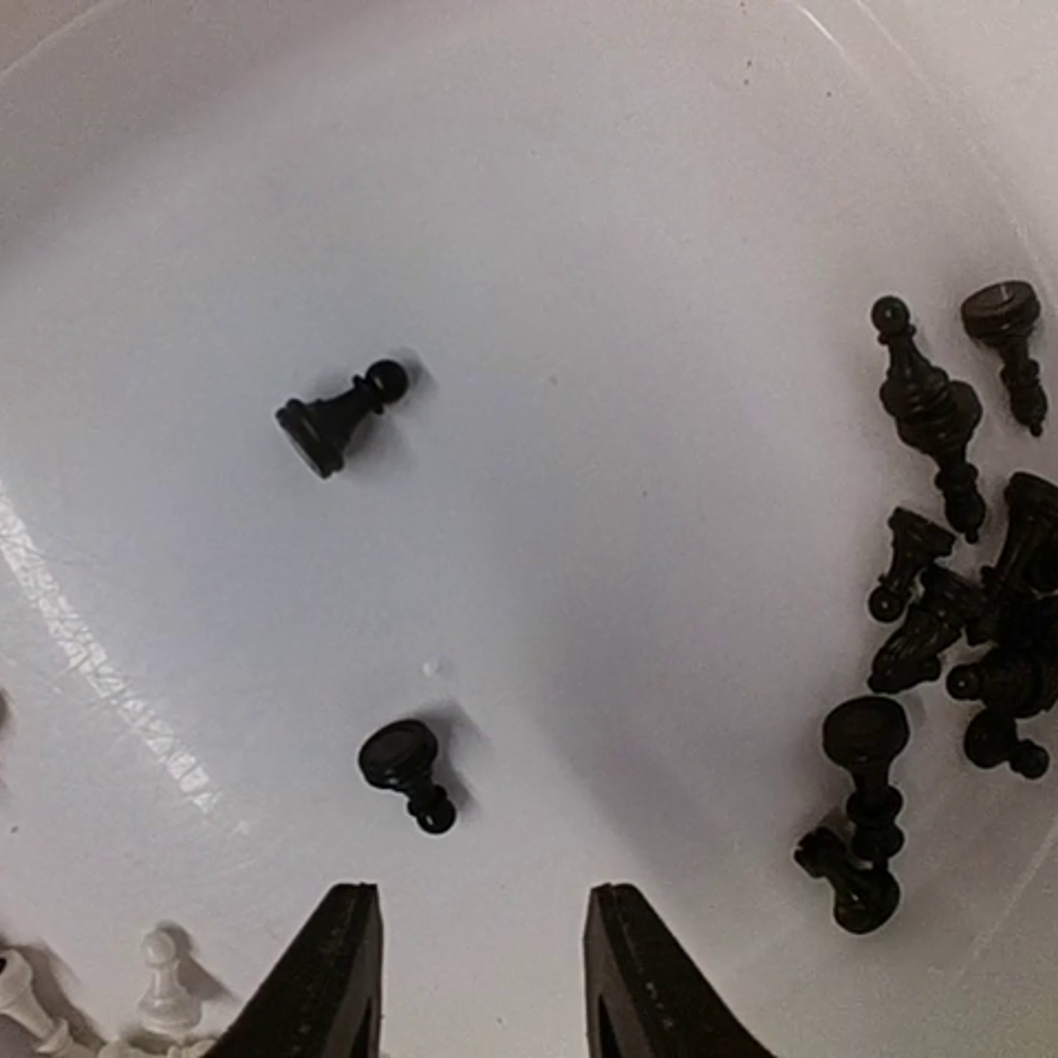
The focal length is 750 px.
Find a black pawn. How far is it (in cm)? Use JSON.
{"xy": [320, 428], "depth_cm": 12.9}
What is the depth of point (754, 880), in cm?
15.3
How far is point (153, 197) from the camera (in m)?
0.132
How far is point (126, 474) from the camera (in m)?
0.137
